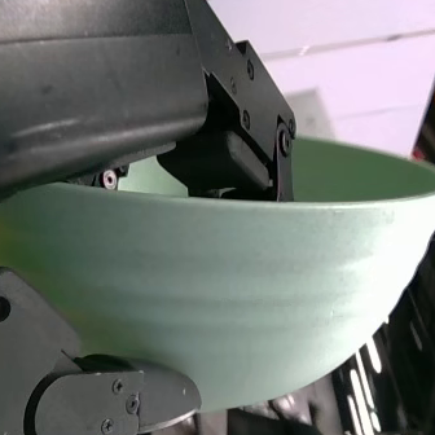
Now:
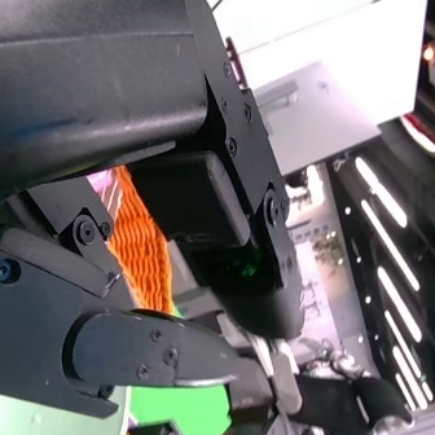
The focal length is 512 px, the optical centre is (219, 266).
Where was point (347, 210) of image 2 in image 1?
hidden
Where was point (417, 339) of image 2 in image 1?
[377, 370]
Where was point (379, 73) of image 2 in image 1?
[380, 111]
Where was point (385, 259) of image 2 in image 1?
hidden
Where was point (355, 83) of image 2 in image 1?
[353, 116]
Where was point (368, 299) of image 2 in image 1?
hidden
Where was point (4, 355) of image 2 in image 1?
on the gripper
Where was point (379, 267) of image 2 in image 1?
hidden
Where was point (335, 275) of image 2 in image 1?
hidden
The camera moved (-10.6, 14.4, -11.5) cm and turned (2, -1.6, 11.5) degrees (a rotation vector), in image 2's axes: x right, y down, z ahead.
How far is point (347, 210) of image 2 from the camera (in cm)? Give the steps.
Same point in image 1: hidden, so can't triangulate
Estimated depth: about 486.4 cm
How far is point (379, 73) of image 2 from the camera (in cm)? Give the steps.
Same point in image 1: (380, 111)
Lens distortion: small
Without the rotation = (380, 111) rotated by (-2, 1.6, -11.5) degrees = (361, 99)
Parallax in y = 99 - 73 = 26 px
Pixels from centre = 99 - 266 = -167 px
Depth = (focal length * move down - pixels from centre * move ahead) / parallax = (512 * 14.4 - (-167) * (-11.5)) / 26 = (7372.8 - 1920.5) / 26 = 5452.3 / 26 = 209.7 cm
